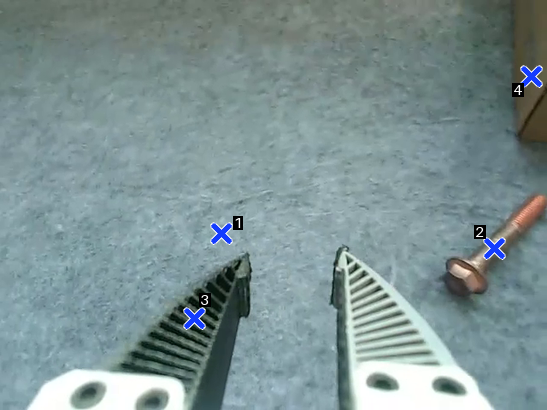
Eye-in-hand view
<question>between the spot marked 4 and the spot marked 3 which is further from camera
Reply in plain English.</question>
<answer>Looks like the spot marked 4.</answer>
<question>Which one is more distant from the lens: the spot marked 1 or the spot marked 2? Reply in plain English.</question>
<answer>That would be the spot marked 1.</answer>
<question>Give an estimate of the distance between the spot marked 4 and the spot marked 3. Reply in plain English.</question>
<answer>Around 24.1 cm, point to point.</answer>
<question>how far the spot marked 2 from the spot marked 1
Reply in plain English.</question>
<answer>~14.4 cm</answer>
